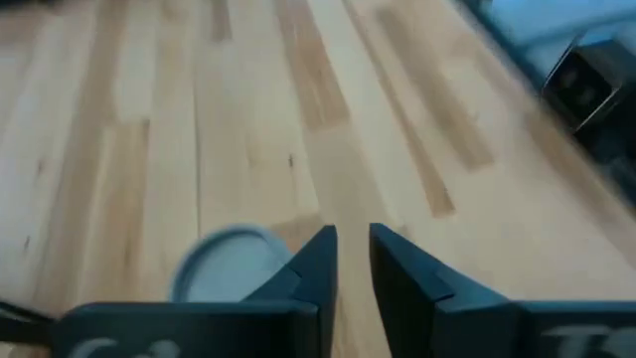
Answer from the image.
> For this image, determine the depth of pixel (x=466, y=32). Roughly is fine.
I'd say 0.30 metres.
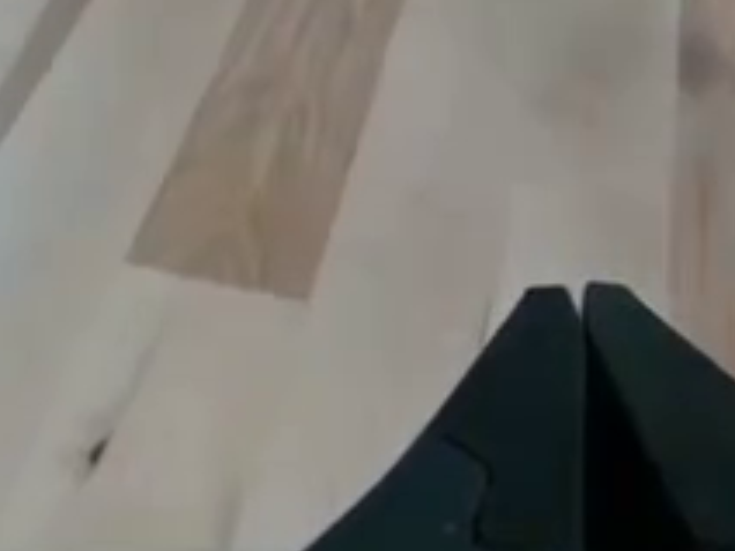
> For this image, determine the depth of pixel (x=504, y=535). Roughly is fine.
I'd say 0.06 metres.
